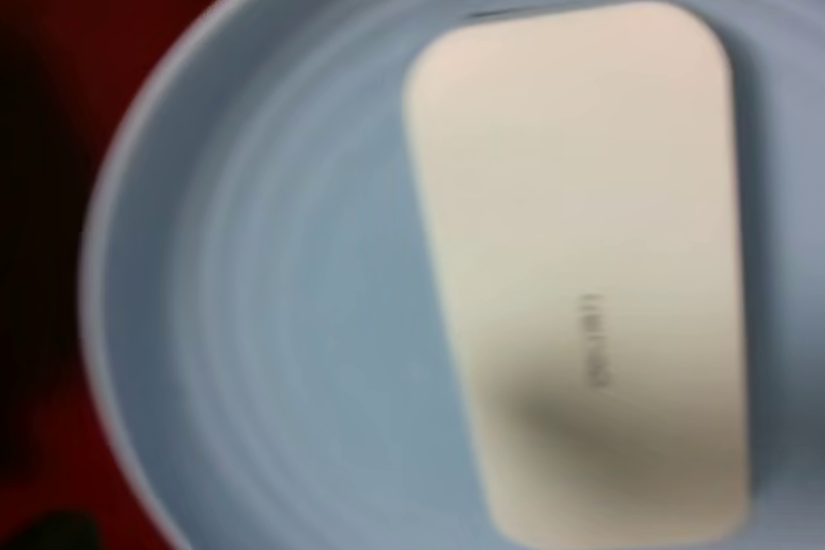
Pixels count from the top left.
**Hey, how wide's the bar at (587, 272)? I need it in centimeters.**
6.1cm

